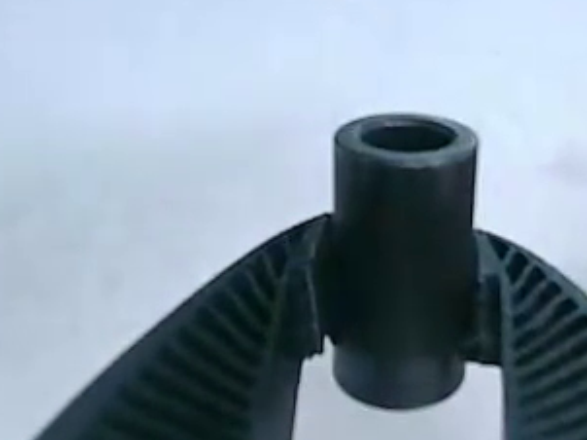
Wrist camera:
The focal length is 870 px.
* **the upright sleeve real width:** 21 millimetres
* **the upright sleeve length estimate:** 41 millimetres
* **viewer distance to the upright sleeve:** 115 millimetres
